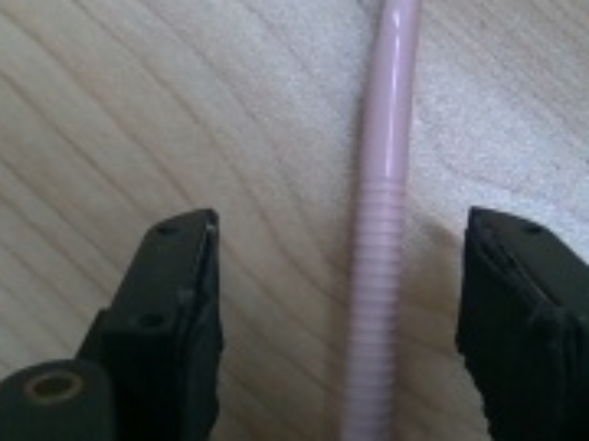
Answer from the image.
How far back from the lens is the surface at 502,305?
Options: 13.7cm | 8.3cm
8.3cm
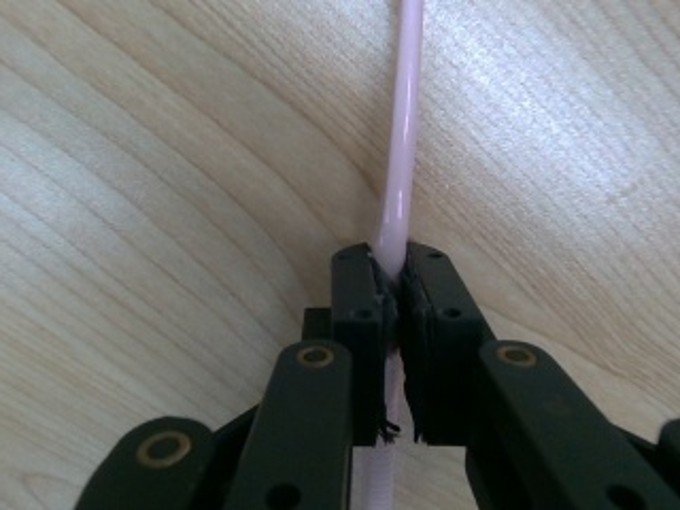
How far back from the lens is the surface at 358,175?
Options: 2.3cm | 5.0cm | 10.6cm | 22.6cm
10.6cm
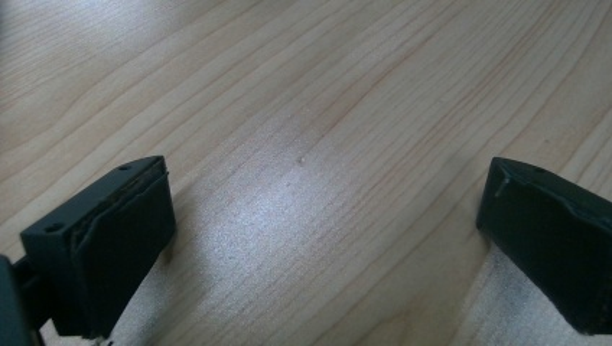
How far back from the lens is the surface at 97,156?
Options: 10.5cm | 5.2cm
10.5cm
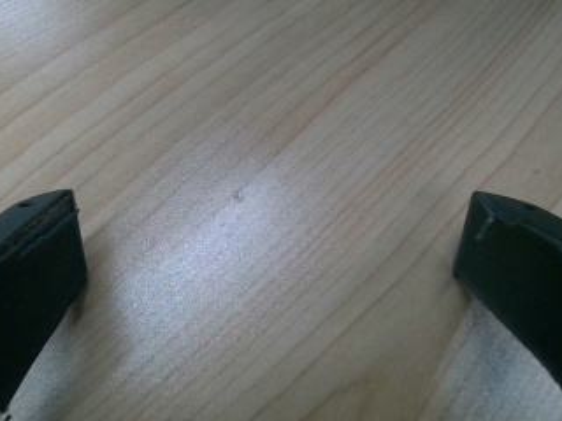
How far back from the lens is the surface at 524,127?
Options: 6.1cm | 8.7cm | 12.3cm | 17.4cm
12.3cm
